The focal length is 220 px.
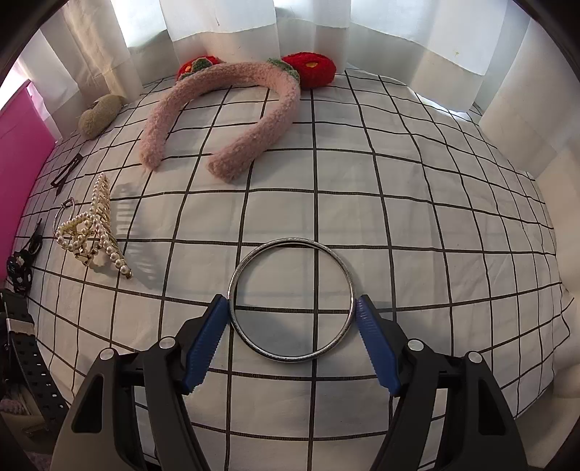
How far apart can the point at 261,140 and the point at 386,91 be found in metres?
0.187

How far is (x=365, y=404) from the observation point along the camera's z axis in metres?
0.098

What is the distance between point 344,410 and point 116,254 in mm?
165

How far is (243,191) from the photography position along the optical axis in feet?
0.485

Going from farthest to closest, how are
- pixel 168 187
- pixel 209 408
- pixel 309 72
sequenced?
pixel 309 72 → pixel 168 187 → pixel 209 408

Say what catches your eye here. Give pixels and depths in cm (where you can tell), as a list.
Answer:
- checked cloth [416, 217]: 14.0 cm
- silver bangle [290, 358]

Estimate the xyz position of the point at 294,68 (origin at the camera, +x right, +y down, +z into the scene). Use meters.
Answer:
(0.004, -0.178, 0.170)

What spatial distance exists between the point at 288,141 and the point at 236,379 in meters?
0.170

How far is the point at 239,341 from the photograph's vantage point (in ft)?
0.374

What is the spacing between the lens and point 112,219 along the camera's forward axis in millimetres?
144

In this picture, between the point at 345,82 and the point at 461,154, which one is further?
the point at 345,82

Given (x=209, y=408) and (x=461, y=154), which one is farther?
(x=461, y=154)

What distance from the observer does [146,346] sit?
0.360 ft

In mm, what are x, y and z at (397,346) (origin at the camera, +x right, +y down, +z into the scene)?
(39, 37, 69)

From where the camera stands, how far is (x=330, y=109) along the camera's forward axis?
0.596 ft

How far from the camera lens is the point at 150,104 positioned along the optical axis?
0.674 feet

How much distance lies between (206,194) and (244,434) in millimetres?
158

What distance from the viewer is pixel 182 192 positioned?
14.9 centimetres
